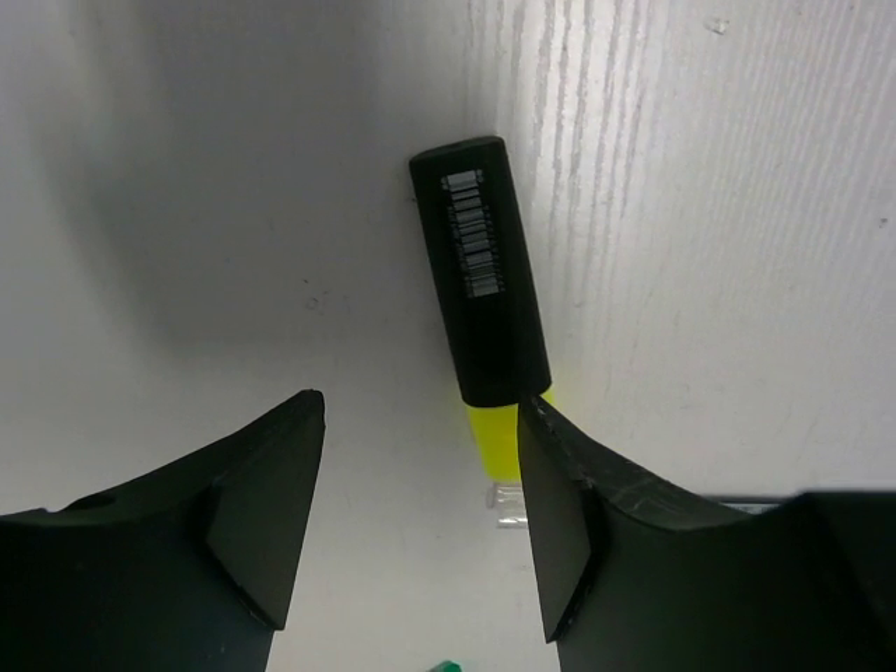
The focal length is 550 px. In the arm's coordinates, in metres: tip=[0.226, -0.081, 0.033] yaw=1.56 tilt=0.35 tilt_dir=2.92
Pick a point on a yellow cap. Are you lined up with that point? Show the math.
Yellow cap: at (497, 437)
Going straight down, the gripper lands at: (414, 355)
Offset right in the picture ≈ 0.024 m
Offset up in the picture ≈ -0.023 m
Picture right, in the arm's axes = (cos(yaw), sin(yaw)) = (cos(1.56), sin(1.56)) = (0.011, 1.000)
Picture up, in the arm's axes = (-sin(yaw), cos(yaw)) = (-1.000, 0.011)
Move = offset right × picture right + offset up × picture up = 0.024 × (0.011, 1.000) + (-0.023) × (-1.000, 0.011) = (0.023, 0.024) m
New position = tip + move = (0.226, -0.081) + (0.023, 0.024) = (0.249, -0.057) m
Length of the move = √(0.023² + 0.024²) = 0.033 m
Lined up (within 0.02 m)? 0.033 ≥ 0.02, so no
